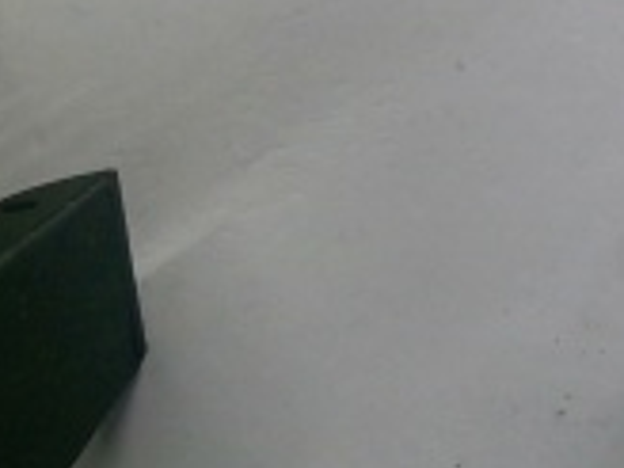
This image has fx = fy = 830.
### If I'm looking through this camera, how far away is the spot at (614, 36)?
About 4.4 inches.

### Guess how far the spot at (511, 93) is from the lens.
About 4.3 inches.

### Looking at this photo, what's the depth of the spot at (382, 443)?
About 3.7 inches.

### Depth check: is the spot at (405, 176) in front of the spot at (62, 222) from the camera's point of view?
No.

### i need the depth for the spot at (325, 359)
About 3.9 inches.

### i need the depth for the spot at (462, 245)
About 4.0 inches.

